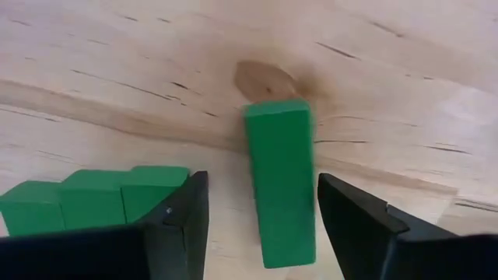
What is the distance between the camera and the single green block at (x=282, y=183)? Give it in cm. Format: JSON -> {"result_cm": 10.0}
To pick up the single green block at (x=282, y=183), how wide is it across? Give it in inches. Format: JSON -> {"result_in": 0.9}
